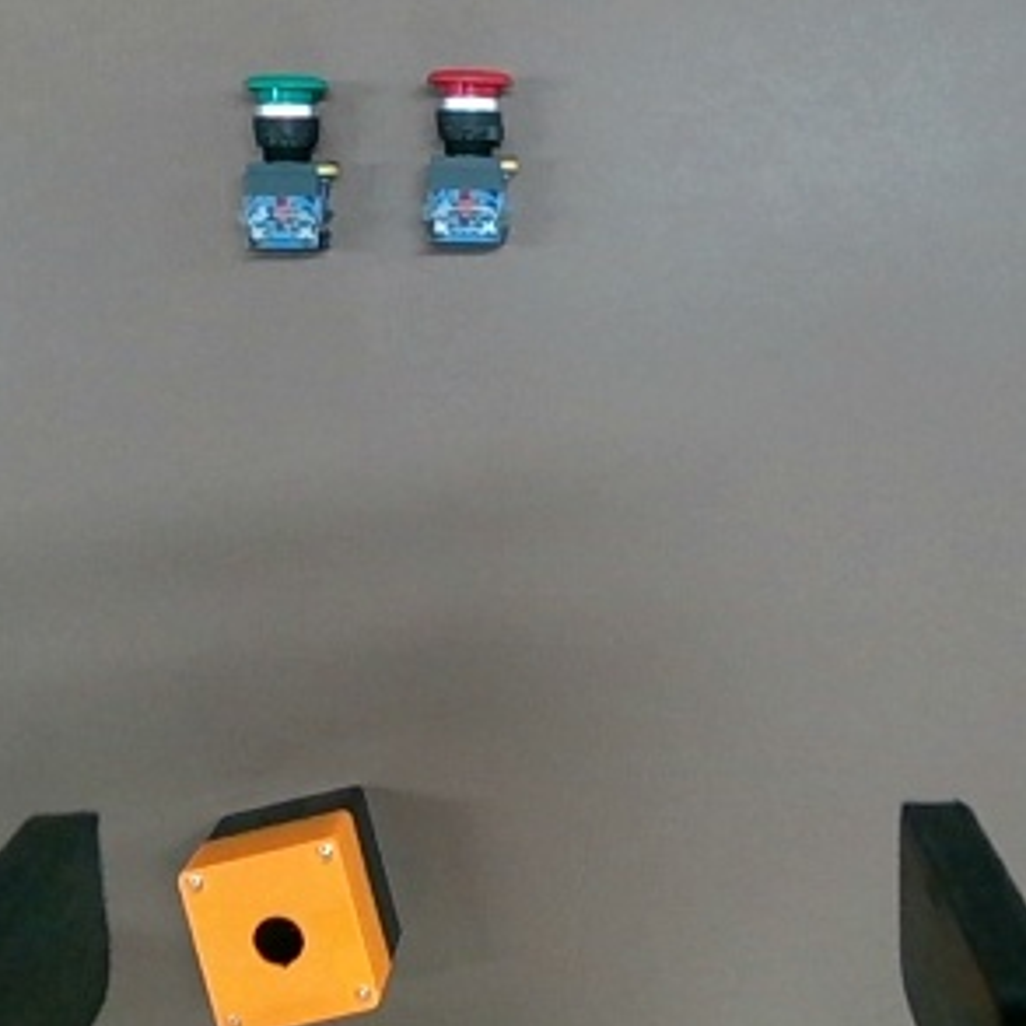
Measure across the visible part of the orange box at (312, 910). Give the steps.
Real size ~ 8.4 cm
Edge pixels: (195, 939), (385, 892)
Size in pixels = sqrt((385 - 195)**2 + (939 - 892)**2) = 196 px
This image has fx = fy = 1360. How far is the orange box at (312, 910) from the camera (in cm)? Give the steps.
Depth = focal length * real size / size in pixels = 1360 * 8.4 / 196 = 58.3 cm
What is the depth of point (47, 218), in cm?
63.1
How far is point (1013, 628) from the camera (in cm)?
63.3
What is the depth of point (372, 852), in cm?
63.3
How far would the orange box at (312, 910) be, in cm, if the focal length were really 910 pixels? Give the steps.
Depth = focal length * real size / size in pixels = 910 * 8.4 / 196 = 39.0 cm
